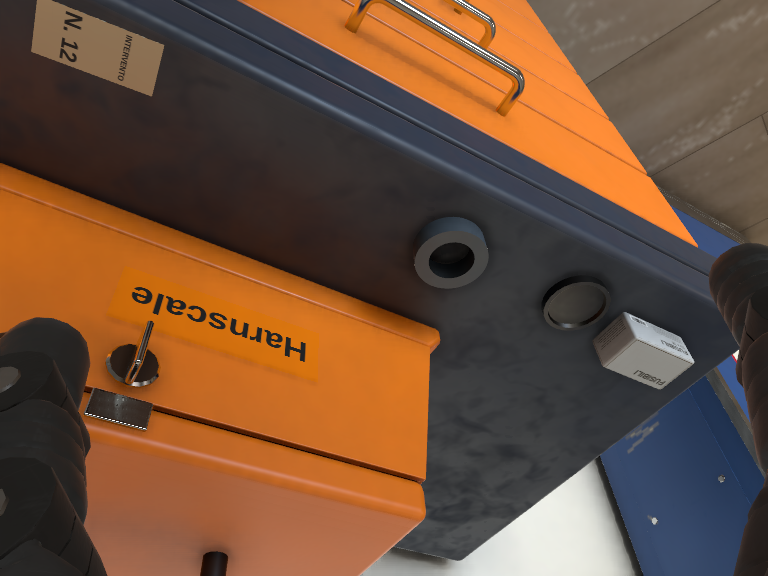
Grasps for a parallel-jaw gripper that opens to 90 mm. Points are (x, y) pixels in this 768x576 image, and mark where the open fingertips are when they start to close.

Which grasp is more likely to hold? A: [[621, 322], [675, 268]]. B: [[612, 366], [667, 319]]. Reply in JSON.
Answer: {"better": "B", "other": "finger_hits_object"}

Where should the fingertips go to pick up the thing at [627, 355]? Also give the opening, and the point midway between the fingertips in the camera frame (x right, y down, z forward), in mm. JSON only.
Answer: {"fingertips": [[586, 364], [693, 319]], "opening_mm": 85, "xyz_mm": [195, 42, 487]}

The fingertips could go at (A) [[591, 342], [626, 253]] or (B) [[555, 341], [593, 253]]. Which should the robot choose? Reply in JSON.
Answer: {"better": "B", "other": "slips"}

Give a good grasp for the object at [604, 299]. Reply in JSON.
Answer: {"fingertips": [[528, 317], [622, 282]]}

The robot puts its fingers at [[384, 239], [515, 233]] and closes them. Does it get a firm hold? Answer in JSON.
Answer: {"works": true}

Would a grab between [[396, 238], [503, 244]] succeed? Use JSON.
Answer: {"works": true}

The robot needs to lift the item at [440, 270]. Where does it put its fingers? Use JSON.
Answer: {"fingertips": [[399, 248], [498, 236]]}

